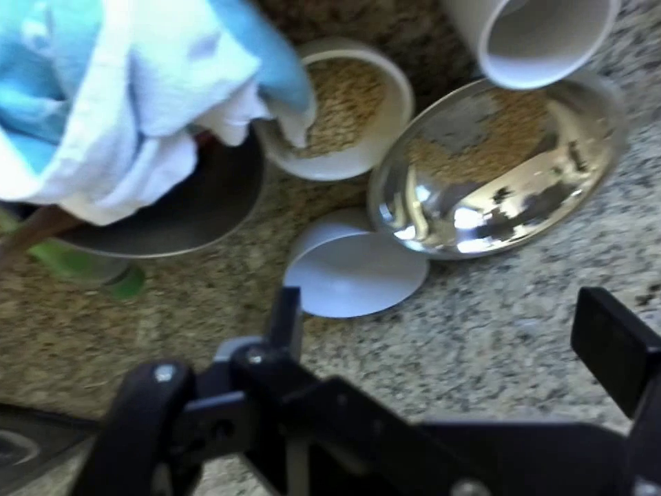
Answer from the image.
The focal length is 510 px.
Which is nearer to us in this shot, the spot at <640, 27> or the shiny bowl at <496, 172>? The spot at <640, 27> is closer to the camera.
the depth at the spot at <210, 334> (cm)? Estimated at 76.5 centimeters.
Give the depth of the spot at <106, 78> relative to the camera. [cm] It's 19.9 centimeters away.
In this image, is the spot at <354, 220> over 82 centimeters away from the camera? Return a boolean. False
Quick one: how much further out is the spot at <174, 43> than the spot at <321, 444> (cm)? The spot at <174, 43> is 12.9 centimeters farther back.
